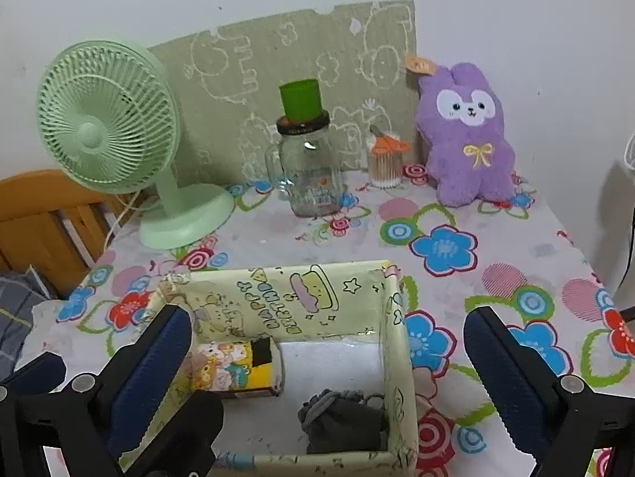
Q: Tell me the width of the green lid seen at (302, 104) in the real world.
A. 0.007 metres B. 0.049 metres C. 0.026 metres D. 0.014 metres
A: B.
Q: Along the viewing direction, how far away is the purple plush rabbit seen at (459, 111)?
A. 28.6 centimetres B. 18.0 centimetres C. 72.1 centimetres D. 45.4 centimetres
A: D.
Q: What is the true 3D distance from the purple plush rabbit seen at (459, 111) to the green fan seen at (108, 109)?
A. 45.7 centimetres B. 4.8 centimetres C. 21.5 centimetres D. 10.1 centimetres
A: A.
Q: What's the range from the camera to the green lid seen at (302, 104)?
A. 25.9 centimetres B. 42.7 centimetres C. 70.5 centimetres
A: B.
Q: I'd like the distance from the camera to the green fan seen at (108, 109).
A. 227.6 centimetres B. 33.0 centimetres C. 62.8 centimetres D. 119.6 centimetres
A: B.
